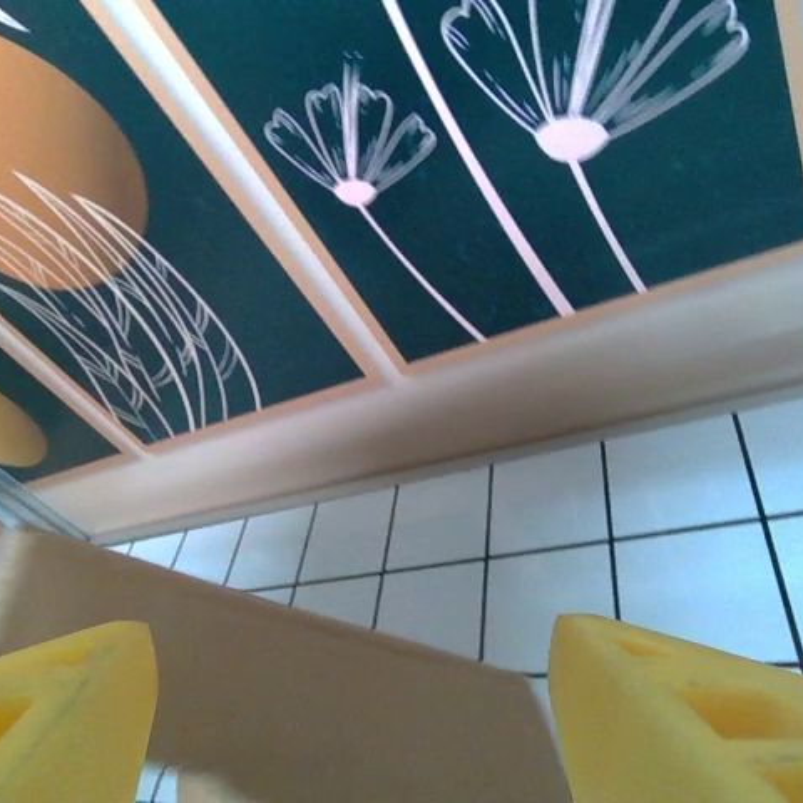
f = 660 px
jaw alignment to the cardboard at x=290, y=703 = Left: 0.014 m; down: 0.066 m.
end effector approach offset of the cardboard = 0.045 m.
